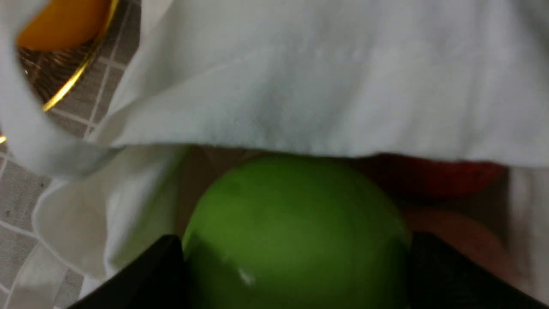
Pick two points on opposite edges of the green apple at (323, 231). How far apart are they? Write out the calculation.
True span: about 6.5 cm
Edges: (185, 231), (408, 231)
Apparent span = 408 - 185 = 223 px
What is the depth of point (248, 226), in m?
0.10
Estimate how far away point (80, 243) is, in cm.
15.7
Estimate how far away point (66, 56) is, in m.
0.23
